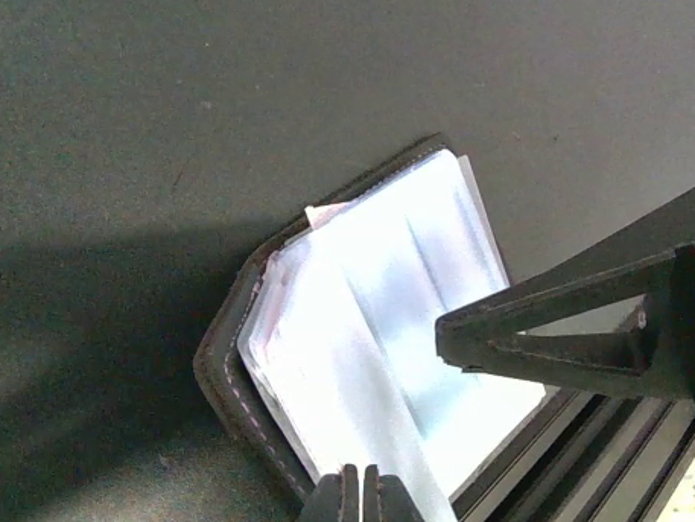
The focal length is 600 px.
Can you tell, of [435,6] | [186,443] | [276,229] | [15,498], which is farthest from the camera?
[435,6]

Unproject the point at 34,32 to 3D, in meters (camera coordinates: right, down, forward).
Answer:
(-0.066, -0.048, 0.129)

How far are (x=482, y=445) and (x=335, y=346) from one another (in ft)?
0.262

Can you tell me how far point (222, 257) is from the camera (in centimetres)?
15.1

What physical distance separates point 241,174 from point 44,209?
0.158 ft

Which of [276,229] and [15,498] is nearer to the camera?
[15,498]

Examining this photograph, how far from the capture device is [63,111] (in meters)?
0.131

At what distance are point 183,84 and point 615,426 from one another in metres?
0.234

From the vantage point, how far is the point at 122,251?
13.6 centimetres

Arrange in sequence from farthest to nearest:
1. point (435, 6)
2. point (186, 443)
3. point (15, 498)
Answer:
point (435, 6)
point (186, 443)
point (15, 498)

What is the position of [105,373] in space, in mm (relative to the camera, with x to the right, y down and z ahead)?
(-53, 25, 131)

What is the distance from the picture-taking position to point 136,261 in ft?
0.452

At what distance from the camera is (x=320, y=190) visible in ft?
0.564

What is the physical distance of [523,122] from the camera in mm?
237

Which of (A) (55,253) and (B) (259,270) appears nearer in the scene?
(A) (55,253)

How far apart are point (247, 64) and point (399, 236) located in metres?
0.064

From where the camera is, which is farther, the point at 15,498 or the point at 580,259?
the point at 580,259

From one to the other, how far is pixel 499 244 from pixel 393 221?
6.1 cm

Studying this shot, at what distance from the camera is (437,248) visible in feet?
0.620

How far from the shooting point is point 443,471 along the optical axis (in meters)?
0.185

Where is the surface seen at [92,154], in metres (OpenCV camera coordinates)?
(-0.056, -0.023, 0.134)

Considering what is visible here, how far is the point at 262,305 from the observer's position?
13.8cm
